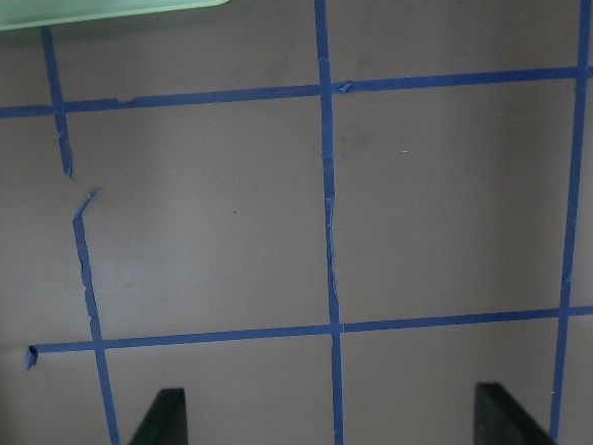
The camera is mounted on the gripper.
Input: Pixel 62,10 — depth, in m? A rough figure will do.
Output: Its depth is about 0.41 m.
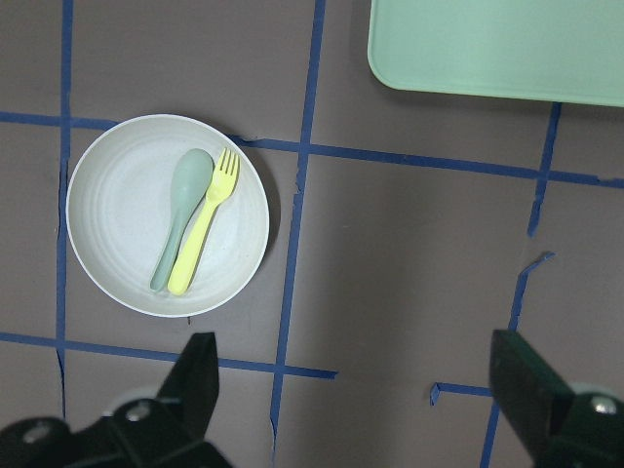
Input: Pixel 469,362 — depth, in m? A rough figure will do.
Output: Its depth is about 0.49 m.
